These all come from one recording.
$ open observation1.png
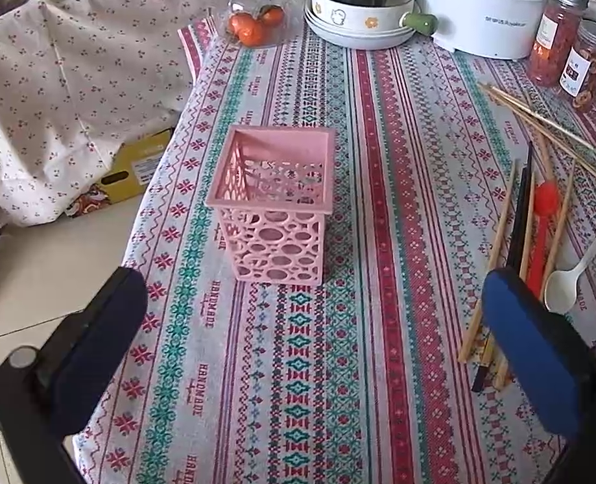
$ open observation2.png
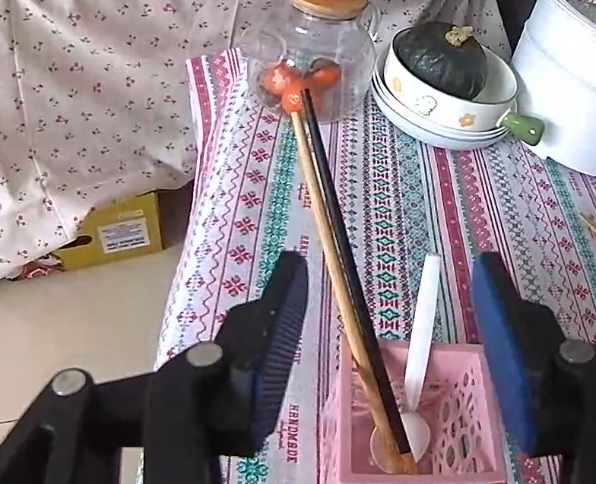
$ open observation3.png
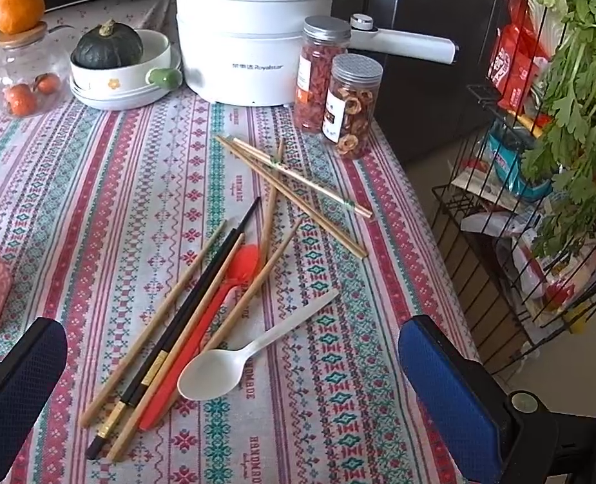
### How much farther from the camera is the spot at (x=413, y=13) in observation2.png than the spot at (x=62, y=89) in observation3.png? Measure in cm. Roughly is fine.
10 centimeters

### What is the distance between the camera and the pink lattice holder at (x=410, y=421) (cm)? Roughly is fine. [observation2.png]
25 centimeters

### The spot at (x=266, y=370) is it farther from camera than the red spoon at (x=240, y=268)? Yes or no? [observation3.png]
no

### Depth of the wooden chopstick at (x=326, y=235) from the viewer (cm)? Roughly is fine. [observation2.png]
20 centimeters

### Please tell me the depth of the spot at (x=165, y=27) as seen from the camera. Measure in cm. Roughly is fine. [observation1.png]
60 centimeters

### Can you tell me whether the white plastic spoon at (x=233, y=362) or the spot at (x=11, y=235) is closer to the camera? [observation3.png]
the white plastic spoon at (x=233, y=362)

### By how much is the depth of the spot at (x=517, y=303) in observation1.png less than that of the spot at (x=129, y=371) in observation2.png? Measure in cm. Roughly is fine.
52 centimeters

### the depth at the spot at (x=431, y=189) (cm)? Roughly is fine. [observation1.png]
37 centimeters

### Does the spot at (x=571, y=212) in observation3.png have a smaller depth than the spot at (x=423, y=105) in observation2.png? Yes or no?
yes

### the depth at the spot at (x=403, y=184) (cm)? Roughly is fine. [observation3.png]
47 centimeters

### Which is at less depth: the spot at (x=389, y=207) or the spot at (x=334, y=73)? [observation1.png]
the spot at (x=389, y=207)

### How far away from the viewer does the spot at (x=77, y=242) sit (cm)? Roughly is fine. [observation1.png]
71 centimeters

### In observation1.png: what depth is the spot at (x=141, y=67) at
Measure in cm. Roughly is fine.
64 centimeters

